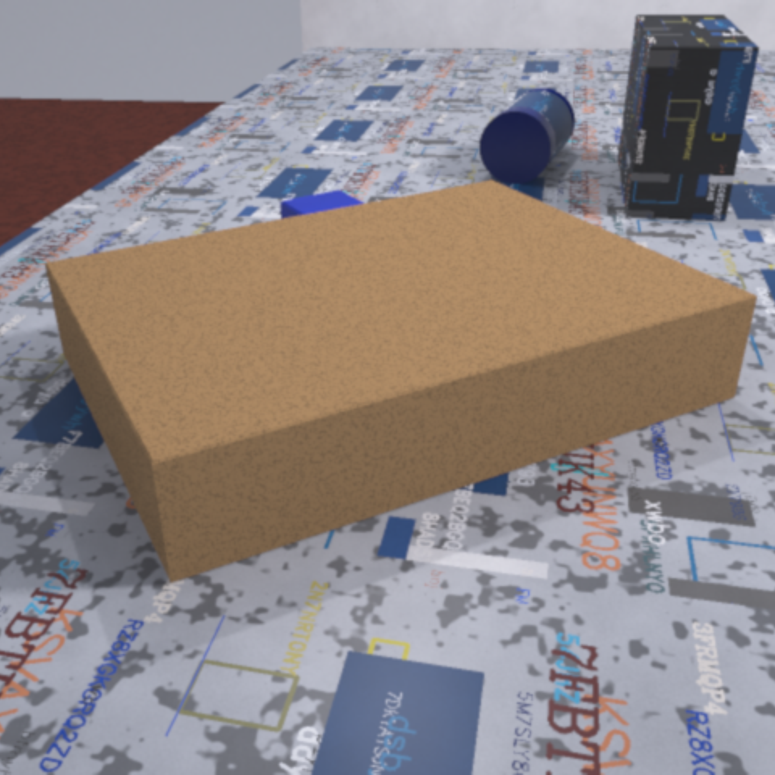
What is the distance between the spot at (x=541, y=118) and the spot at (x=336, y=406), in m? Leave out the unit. 0.415
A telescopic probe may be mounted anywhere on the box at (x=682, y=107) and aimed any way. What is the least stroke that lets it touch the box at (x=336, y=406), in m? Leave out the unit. 0.120
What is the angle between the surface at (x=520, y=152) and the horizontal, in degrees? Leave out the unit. 90
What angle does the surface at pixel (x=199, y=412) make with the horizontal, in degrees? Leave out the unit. 0
